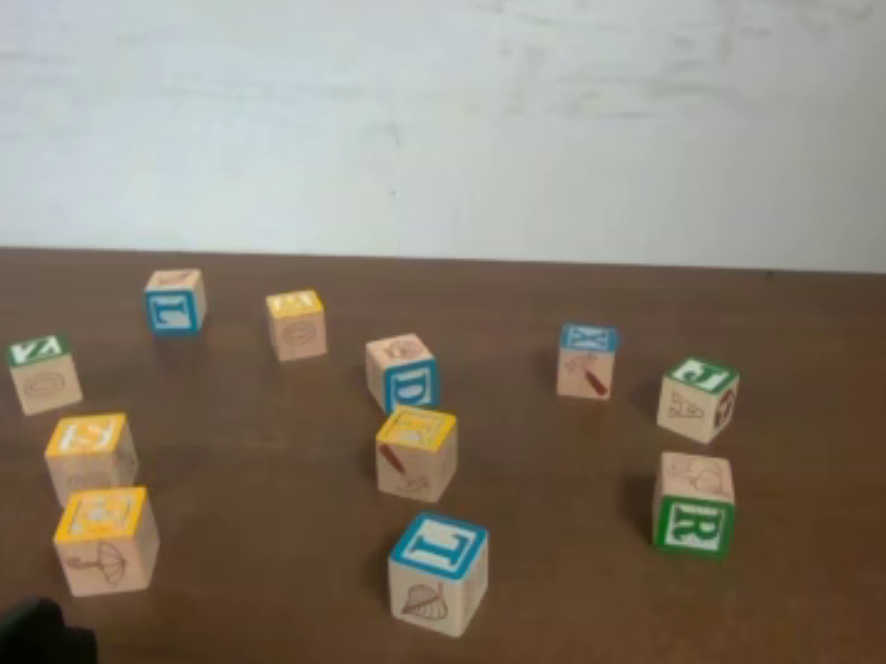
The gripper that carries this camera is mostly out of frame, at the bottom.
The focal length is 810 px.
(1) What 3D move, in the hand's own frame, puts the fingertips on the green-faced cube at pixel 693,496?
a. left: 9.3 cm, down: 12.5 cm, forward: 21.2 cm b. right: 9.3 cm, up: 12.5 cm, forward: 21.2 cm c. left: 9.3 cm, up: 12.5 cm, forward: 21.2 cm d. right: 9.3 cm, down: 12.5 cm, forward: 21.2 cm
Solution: d.
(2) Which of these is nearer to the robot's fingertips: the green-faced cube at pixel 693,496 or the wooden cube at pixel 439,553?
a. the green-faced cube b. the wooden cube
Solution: b.
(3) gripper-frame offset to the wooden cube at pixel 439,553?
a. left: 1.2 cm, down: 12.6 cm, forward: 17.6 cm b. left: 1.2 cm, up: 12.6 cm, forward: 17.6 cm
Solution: a.
